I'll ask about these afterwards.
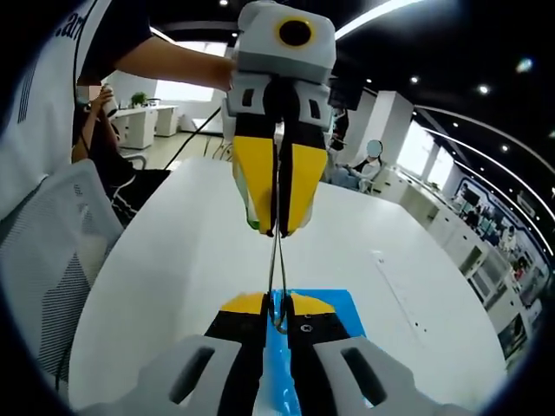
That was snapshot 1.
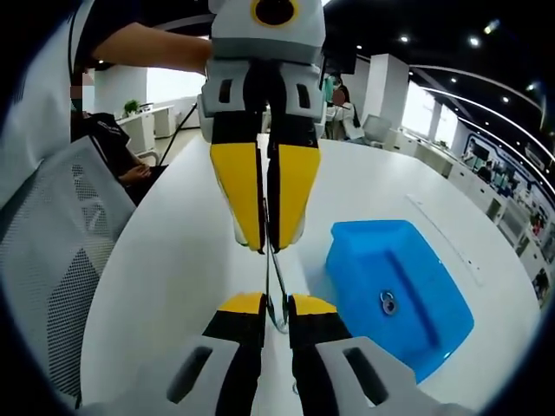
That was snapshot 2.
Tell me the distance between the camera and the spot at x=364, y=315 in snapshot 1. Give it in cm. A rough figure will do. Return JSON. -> {"answer_cm": 27}
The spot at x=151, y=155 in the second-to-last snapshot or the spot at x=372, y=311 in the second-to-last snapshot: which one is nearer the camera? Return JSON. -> {"answer": "spot at x=372, y=311 in the second-to-last snapshot"}
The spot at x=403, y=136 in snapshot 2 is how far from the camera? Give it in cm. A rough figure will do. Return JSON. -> {"answer_cm": 252}
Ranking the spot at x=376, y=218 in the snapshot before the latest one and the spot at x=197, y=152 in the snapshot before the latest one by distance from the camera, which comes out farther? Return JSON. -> {"answer": "spot at x=197, y=152 in the snapshot before the latest one"}
